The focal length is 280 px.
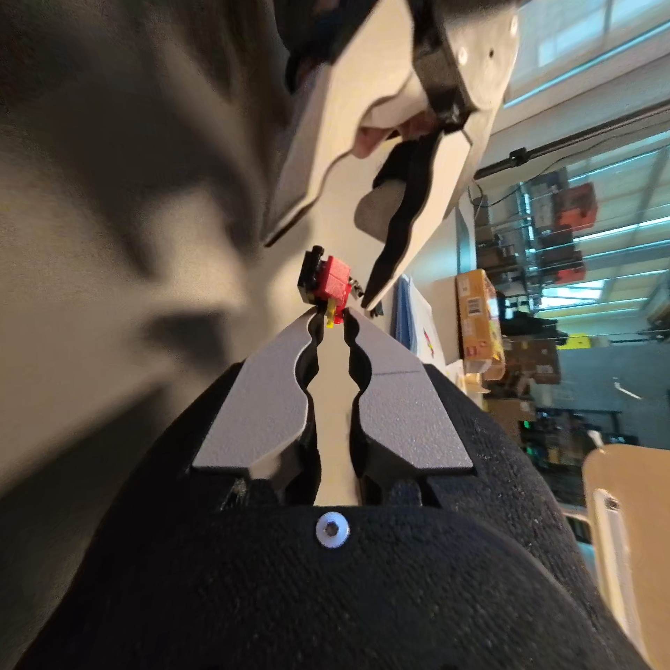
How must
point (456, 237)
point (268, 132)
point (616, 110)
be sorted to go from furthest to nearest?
point (616, 110) → point (456, 237) → point (268, 132)

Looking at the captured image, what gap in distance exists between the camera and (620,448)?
37.4cm

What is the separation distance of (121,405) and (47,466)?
0.080 feet

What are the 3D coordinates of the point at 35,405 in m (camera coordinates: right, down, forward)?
(-0.091, 0.021, 0.085)

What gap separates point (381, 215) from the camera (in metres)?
0.17

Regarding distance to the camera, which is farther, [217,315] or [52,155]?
[217,315]

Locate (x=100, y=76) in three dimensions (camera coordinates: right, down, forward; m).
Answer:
(-0.089, -0.098, 0.106)

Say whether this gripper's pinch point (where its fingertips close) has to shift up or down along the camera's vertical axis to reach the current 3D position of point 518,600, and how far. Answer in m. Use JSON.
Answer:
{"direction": "down", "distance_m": 0.053}

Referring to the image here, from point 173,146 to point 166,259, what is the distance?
53 millimetres

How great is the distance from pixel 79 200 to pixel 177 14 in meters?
0.11

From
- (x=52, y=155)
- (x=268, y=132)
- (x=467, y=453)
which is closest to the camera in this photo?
(x=467, y=453)

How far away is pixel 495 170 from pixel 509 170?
2.87m

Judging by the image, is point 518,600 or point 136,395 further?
point 136,395

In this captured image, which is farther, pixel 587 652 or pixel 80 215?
pixel 80 215

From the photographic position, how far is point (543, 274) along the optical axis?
4.51 meters

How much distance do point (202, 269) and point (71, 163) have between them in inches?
2.11

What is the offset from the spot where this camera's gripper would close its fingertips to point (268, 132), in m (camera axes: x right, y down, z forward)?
(-0.041, -0.112, 0.020)

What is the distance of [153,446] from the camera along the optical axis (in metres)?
0.07

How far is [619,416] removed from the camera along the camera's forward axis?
4.46 m

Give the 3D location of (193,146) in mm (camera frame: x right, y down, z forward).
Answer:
(-67, -90, 134)

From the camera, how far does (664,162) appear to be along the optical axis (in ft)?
10.58

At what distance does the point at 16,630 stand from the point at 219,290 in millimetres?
124

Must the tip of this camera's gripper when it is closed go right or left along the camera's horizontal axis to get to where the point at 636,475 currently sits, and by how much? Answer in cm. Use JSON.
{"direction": "right", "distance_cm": 38.3}

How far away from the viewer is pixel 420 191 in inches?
5.75

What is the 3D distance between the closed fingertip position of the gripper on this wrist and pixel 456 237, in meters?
0.50

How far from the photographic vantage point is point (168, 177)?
0.12 m

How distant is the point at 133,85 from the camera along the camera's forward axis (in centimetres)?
11.5
